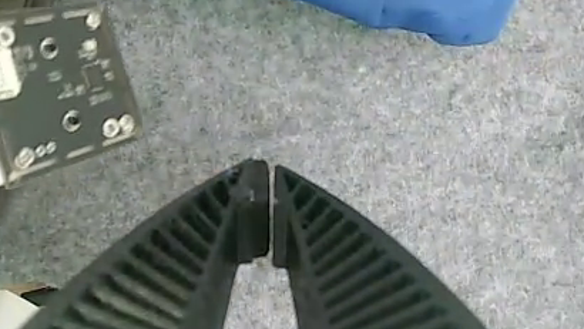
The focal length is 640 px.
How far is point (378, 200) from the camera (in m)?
0.293
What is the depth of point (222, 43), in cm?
26.7
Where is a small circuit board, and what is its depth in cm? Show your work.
Location: (60, 104)
Edge pixels: (27, 10), (77, 160)
Size in pixels = √((77 − 27)² + (160 − 10)²) = 158 px
True size ≈ 4.1 cm
Depth = focal length × true size ÷ size in pixels = 640 × 4.1 ÷ 158 = 16.6 cm
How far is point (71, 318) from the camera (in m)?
0.086
